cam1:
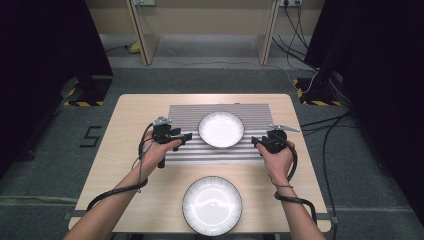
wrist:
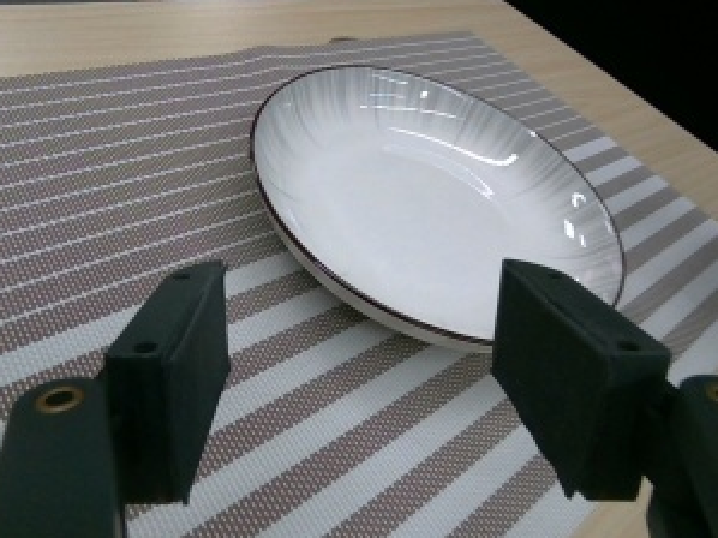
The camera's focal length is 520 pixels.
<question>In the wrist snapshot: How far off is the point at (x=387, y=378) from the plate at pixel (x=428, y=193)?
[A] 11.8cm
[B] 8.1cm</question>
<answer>[A] 11.8cm</answer>
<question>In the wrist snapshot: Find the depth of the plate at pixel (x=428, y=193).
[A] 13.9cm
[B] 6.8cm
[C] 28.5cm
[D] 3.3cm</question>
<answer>[C] 28.5cm</answer>
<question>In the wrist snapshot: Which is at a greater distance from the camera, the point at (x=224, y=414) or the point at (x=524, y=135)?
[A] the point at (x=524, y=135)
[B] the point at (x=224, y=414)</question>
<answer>[A] the point at (x=524, y=135)</answer>
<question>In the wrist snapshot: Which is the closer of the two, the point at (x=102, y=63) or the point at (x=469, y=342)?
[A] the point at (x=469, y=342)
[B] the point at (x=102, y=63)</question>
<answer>[A] the point at (x=469, y=342)</answer>
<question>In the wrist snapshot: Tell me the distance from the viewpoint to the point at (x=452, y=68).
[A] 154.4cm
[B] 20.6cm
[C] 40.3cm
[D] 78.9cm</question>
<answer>[C] 40.3cm</answer>
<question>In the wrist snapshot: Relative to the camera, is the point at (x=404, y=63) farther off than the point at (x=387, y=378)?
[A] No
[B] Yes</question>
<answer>[B] Yes</answer>
